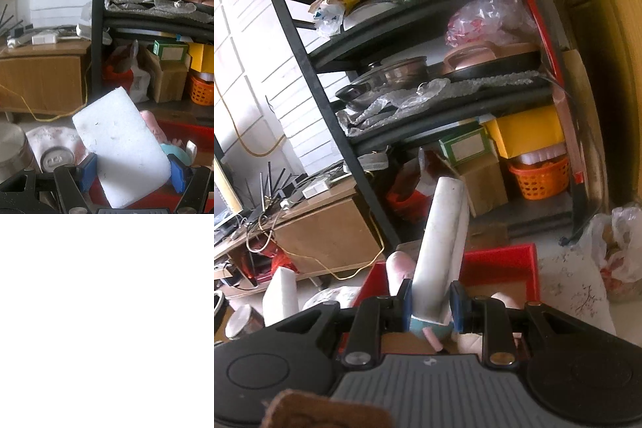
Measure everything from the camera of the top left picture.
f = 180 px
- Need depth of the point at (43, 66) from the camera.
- It's about 613 mm away.
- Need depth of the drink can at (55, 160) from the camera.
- It's about 237 mm away.
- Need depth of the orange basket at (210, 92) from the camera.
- It's about 692 mm away.
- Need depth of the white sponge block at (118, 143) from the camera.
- It's about 136 mm away.
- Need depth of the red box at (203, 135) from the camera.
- It's about 353 mm away.
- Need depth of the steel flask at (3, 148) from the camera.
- It's about 163 mm away.
